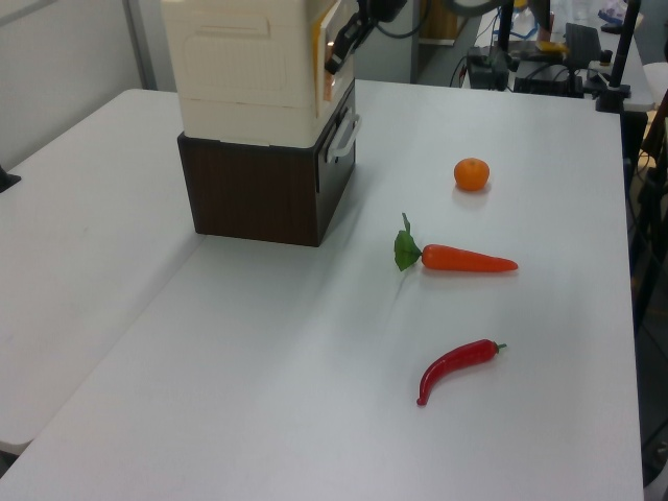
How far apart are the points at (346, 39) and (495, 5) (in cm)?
24.0
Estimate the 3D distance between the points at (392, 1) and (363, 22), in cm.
5.4
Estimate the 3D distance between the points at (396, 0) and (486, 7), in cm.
16.7
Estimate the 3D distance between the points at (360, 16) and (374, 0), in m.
0.033
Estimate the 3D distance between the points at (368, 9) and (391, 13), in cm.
3.6
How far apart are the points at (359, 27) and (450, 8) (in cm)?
16.9
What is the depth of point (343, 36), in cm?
97.2
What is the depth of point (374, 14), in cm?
96.3
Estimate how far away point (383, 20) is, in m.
0.973
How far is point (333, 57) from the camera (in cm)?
104.4
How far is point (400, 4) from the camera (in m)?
0.961
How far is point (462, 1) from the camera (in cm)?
82.5
